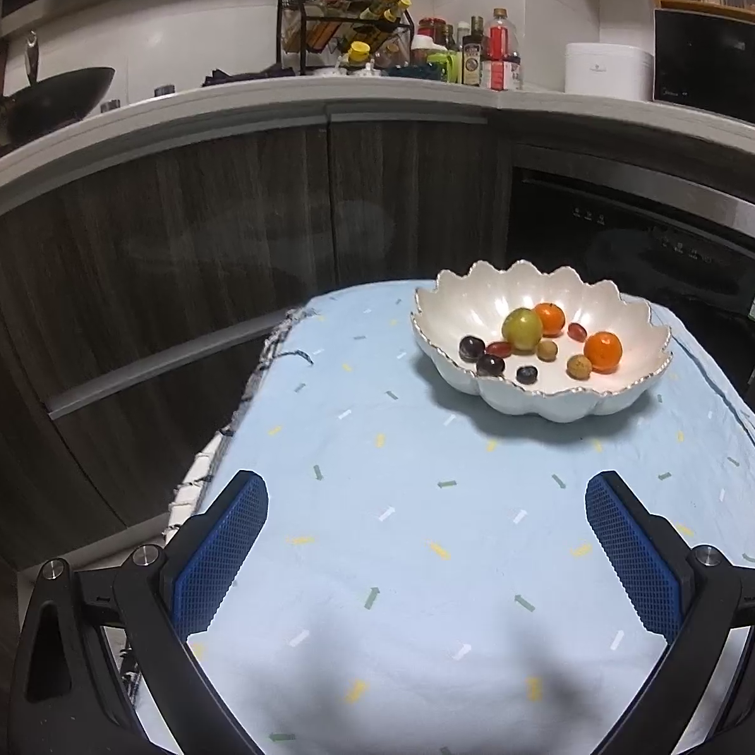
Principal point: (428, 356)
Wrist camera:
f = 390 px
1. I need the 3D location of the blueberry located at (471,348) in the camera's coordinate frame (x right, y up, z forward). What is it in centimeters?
(5.2, 1.8, 41.5)
